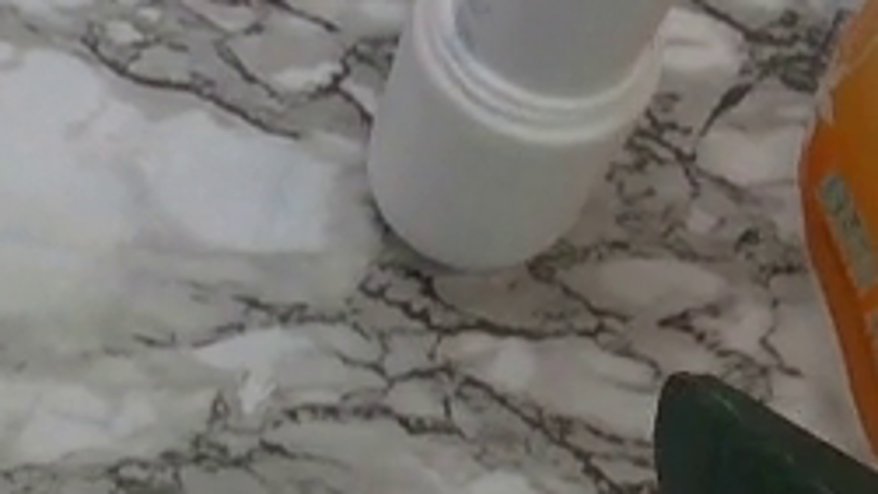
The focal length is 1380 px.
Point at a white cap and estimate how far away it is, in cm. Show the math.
Position in the image: (487, 166)
Edge pixels: (392, 66), (598, 186)
Span in the image = √((598 − 392)² + (186 − 66)²) = 238 px
Actual span ≈ 3.3 cm
Depth = focal length × actual span ÷ span in the image = 1380 × 3.3 ÷ 238 = 19.1 cm
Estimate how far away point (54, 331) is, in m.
0.20
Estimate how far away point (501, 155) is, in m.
0.17
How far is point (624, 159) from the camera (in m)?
0.23
